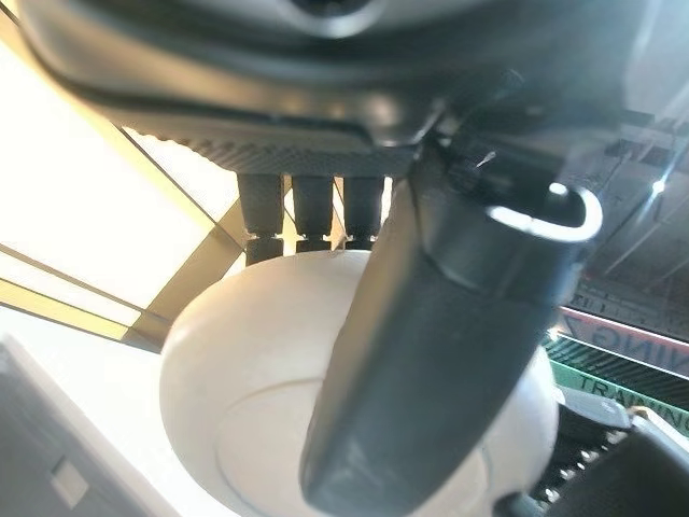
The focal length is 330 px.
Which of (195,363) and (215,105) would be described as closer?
(215,105)

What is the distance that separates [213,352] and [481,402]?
7.4 centimetres

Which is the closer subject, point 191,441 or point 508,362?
point 508,362

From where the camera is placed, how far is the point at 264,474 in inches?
4.35

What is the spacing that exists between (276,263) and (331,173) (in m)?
0.041

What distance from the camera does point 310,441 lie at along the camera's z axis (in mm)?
91

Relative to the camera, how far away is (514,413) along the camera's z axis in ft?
0.378

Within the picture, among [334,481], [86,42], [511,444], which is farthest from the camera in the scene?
[511,444]

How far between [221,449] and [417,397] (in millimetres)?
75

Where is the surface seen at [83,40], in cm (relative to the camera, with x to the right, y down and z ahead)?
(-3.3, -2.8, 3.9)

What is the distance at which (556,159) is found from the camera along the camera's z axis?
0.062m

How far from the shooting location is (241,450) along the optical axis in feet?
0.349

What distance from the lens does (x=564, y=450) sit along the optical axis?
0.614 ft

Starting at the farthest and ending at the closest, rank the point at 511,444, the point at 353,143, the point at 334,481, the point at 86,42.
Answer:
the point at 511,444, the point at 334,481, the point at 353,143, the point at 86,42

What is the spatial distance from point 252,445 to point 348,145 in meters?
0.095

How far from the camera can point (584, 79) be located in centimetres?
5.1

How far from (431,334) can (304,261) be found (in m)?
0.049

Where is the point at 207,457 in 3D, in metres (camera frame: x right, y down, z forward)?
(-0.051, 0.063, 0.110)

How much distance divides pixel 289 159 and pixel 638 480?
8.96 inches

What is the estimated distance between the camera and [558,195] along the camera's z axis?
0.198 ft

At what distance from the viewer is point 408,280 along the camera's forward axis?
0.212 ft

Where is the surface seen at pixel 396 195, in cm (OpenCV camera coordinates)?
(0.8, -1.6, 6.9)
